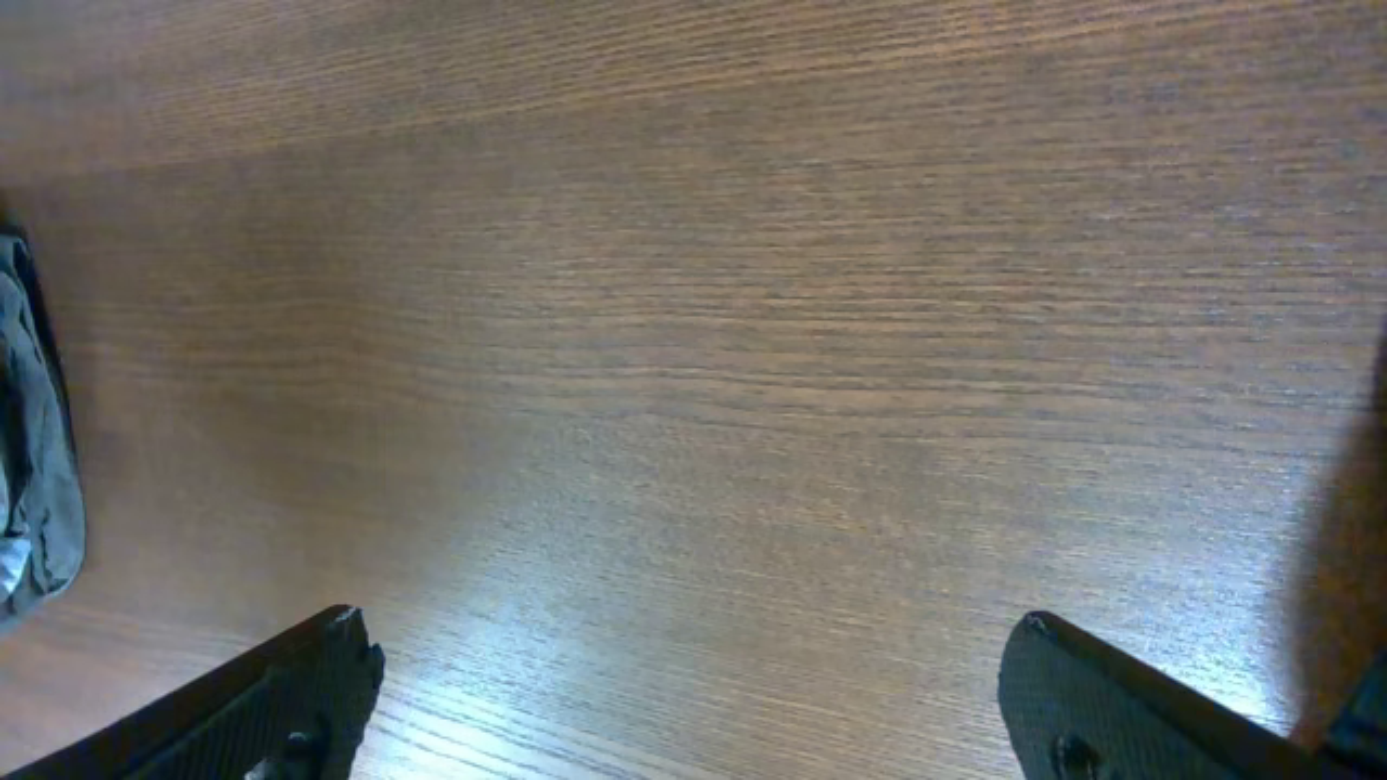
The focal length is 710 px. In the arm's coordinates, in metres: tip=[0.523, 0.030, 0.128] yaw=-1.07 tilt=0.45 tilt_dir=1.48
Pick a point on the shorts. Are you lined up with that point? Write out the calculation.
Shorts: at (33, 436)
Going straight down, the gripper lands at: (852, 426)
Gap right in the picture ≈ -0.421 m
Gap up in the picture ≈ -0.043 m
Picture right, in the arm's axes = (cos(yaw), sin(yaw)) = (cos(-1.07), sin(-1.07)) = (0.480, -0.877)
Picture up, in the arm's axes = (-sin(yaw), cos(yaw)) = (0.877, 0.480)
Move = gap right × picture right + gap up × picture up = -0.421 × (0.480, -0.877) + (-0.043) × (0.877, 0.480) = (-0.240, 0.349) m
Goal = tip + move = (0.523, 0.030) + (-0.240, 0.349) = (0.283, 0.379) m
Length of the move = √((-0.240)² + 0.349²) = 0.424 m
Lined up (within 0.02 m)? 0.424 ≥ 0.02, so no
